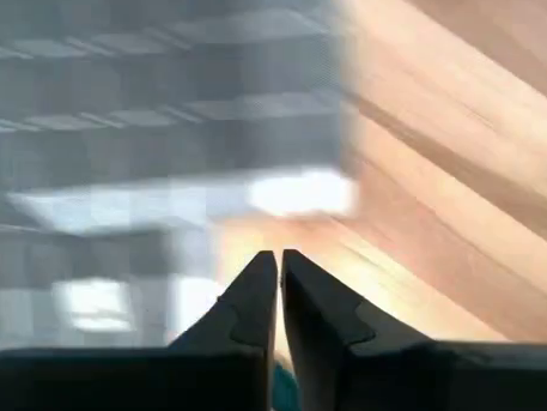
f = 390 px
Q1. Distance from camera: which is greater, the surface at (x=382, y=330) or the surface at (x=278, y=31)?
A1. surface at (x=278, y=31)

Q2. Estimate depth: the surface at (x=181, y=101). Measure in inches. Digits only.
A2. 6.6

Q3. Estimate how far from the lens the surface at (x=377, y=185) is. Measure in inches. Digits only.
A3. 6.7

